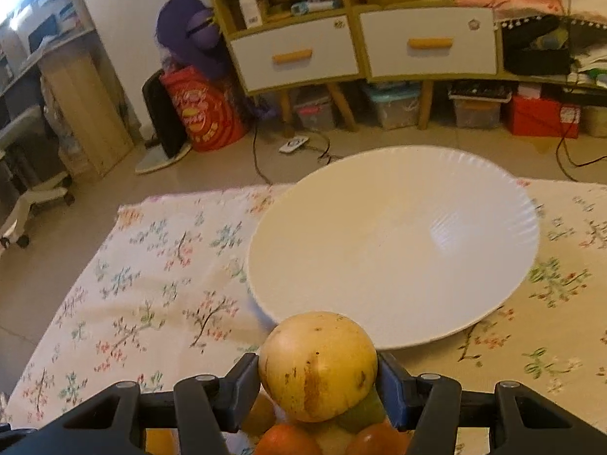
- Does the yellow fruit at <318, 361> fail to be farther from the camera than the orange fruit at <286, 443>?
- Yes.
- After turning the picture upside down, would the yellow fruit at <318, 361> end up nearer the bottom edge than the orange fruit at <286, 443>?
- Yes.
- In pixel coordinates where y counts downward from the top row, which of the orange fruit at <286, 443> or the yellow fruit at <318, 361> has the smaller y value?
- The yellow fruit.
